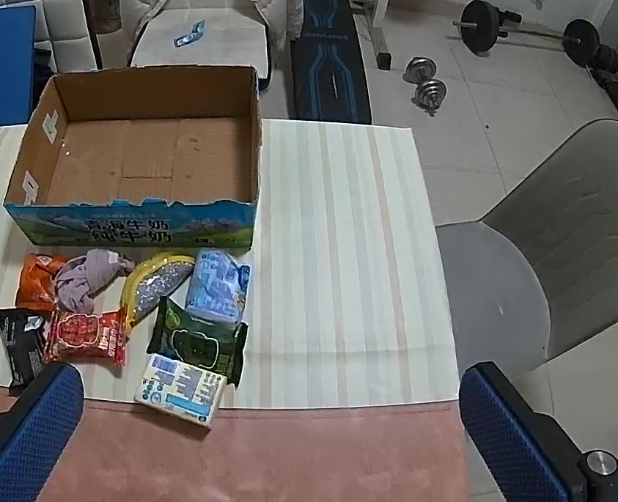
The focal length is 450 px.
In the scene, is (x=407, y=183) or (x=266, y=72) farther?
(x=266, y=72)

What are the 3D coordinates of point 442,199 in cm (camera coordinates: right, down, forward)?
(47.6, -17.8, 155.4)

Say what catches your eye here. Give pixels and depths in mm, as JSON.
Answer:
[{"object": "empty cardboard box", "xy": [135, 156], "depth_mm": 643}, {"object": "grey chair", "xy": [568, 244], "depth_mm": 851}]

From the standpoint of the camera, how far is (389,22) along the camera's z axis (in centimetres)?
203.5

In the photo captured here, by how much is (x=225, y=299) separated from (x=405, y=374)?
0.790ft

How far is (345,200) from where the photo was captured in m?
0.66

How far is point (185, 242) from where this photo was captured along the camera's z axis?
56.9cm

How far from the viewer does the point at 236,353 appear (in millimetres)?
495

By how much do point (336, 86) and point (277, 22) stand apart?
360mm

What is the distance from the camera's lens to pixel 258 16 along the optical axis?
1.30 m

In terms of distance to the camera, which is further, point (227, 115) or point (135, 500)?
point (227, 115)

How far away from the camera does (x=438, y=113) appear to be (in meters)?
1.76

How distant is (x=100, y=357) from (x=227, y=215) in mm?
237

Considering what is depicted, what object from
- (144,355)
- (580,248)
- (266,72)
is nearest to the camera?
(144,355)

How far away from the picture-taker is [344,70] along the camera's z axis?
63.67 inches

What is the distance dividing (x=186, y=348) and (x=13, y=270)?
11.58 inches

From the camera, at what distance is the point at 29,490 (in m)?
0.08

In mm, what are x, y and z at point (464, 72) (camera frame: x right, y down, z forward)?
(746, -828, 1928)
